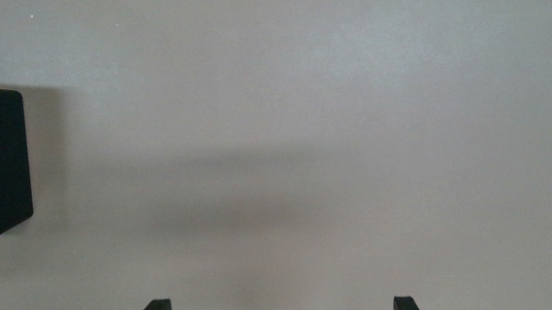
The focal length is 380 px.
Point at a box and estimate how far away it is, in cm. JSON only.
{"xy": [10, 161], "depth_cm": 61.0}
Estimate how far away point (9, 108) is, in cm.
60.4
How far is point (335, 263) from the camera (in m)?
0.672
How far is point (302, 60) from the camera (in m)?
0.604
